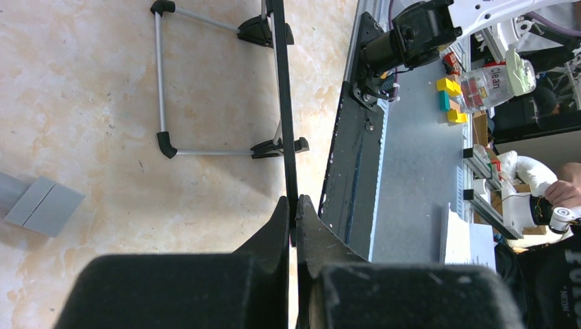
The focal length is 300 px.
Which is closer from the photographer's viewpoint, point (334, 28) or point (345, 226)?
point (345, 226)

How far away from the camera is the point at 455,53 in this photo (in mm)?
940

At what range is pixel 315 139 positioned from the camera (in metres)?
0.43

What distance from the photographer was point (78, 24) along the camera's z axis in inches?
9.66

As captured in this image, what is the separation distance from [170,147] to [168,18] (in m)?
0.14

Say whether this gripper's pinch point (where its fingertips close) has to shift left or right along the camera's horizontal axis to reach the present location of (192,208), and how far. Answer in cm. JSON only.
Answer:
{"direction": "left", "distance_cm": 10.0}

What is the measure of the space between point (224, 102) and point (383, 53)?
0.990ft

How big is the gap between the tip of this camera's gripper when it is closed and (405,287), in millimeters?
118

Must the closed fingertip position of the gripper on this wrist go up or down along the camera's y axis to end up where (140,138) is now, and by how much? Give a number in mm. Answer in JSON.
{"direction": "up", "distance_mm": 43}

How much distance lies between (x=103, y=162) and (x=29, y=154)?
4.7cm

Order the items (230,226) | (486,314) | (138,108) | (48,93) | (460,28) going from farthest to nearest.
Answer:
(460,28) > (230,226) > (138,108) > (48,93) > (486,314)

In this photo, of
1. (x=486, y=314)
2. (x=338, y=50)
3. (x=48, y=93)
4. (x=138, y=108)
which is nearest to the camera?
(x=486, y=314)

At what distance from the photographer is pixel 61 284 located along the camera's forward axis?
214 millimetres

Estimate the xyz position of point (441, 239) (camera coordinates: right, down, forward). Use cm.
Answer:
(32.4, 16.6, 65.2)

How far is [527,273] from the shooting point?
0.87 m

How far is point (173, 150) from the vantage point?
0.922 feet

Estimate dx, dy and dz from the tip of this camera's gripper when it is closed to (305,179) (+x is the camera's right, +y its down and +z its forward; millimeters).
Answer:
(14, 0, 253)

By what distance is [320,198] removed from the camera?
0.42m

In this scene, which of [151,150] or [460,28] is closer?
[151,150]

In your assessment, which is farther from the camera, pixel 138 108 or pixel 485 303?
pixel 138 108

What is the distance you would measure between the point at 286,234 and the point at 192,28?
0.982 feet

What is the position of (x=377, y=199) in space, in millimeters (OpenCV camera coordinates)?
(139, 58, 505)

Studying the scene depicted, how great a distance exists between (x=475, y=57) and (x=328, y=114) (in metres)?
0.93

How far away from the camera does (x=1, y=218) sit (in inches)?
7.79

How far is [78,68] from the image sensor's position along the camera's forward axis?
241mm

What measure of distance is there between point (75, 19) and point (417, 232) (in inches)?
23.82

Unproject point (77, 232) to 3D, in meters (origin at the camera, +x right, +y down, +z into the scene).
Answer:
(-0.167, 0.052, 0.224)
